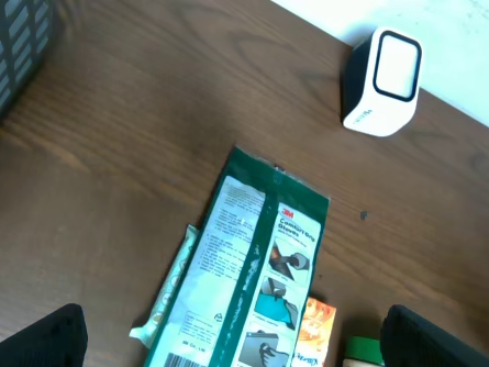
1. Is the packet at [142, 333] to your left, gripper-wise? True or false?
true
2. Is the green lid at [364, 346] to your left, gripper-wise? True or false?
false
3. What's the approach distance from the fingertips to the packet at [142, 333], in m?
Looks like 0.180m.
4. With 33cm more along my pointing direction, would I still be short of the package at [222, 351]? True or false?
false
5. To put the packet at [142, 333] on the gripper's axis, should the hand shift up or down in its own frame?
The gripper should go down.
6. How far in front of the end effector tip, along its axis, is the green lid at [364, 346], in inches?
7.9in along the approach axis.
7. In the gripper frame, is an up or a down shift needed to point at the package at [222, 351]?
The gripper should go down.
